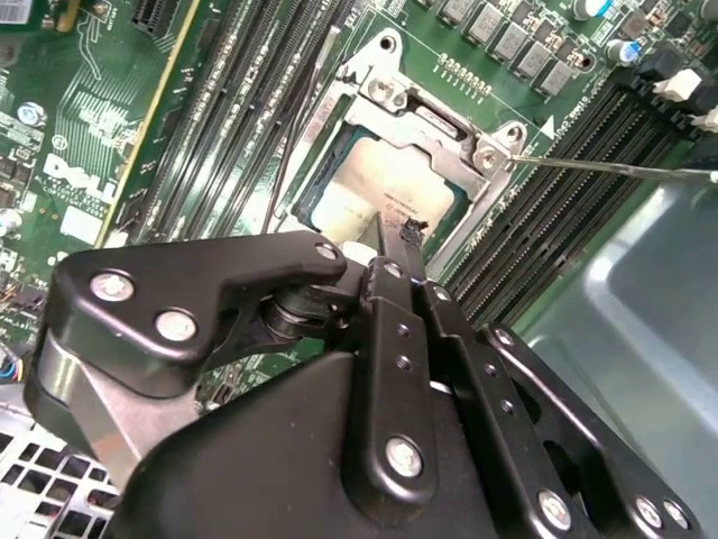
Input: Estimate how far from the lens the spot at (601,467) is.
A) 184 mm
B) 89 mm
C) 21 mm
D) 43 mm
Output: B
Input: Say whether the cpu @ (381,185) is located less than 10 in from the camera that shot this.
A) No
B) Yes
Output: B
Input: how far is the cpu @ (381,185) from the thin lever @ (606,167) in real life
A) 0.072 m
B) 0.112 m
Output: A
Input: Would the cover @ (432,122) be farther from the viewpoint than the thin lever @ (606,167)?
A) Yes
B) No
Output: A
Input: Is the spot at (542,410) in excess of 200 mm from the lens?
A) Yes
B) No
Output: B
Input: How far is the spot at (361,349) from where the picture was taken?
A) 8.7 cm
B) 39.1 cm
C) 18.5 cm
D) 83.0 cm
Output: A
